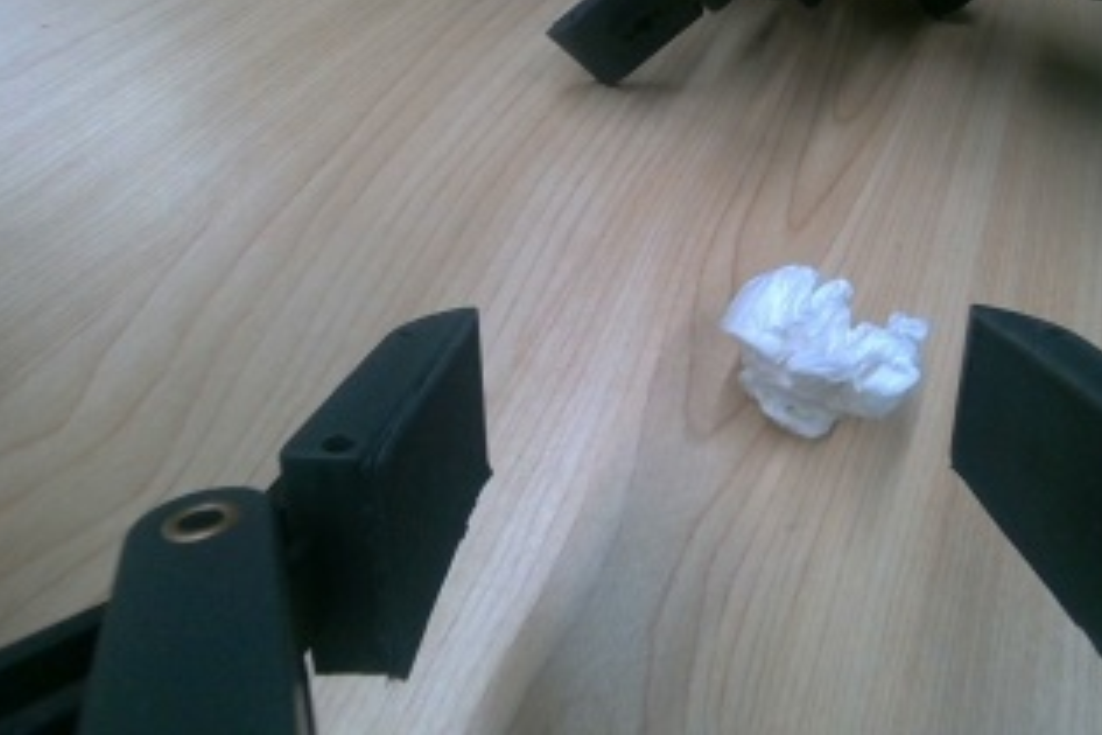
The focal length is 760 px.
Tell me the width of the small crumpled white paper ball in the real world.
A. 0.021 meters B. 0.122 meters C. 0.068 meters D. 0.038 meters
D
